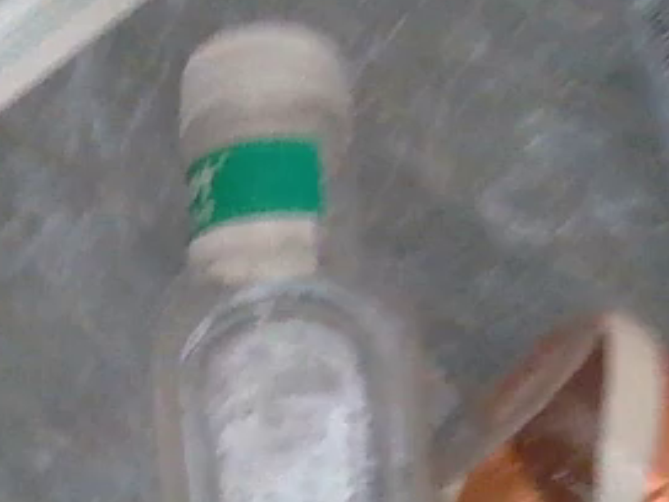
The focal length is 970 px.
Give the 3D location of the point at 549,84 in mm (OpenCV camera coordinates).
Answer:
(58, -44, 276)

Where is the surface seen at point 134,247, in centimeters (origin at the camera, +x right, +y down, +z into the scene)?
(-5.3, -0.1, 25.2)

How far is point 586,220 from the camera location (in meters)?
0.264

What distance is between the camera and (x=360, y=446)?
0.184m

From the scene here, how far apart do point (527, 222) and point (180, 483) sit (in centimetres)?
12.4

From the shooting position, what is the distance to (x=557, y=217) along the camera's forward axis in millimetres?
264

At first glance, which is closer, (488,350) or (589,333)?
(589,333)

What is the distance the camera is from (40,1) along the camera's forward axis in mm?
293

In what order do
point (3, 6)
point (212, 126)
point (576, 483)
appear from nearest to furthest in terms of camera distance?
point (576, 483)
point (212, 126)
point (3, 6)

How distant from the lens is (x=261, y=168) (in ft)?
0.689

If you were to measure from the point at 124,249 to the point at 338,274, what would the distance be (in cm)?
7.6

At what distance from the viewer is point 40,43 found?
0.275 meters

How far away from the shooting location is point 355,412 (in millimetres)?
186

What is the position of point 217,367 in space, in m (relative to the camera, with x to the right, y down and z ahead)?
(-0.023, 0.023, 0.188)

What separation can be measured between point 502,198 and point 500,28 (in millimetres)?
50

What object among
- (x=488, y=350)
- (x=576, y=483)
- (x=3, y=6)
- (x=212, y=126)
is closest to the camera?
(x=576, y=483)

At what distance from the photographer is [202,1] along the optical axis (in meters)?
0.277

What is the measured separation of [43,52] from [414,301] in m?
0.123

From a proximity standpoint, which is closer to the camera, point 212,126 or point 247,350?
point 247,350

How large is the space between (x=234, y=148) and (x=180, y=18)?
78mm

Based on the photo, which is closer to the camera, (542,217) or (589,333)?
(589,333)

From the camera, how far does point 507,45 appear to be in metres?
0.279

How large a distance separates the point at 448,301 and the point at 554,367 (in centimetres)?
5.8
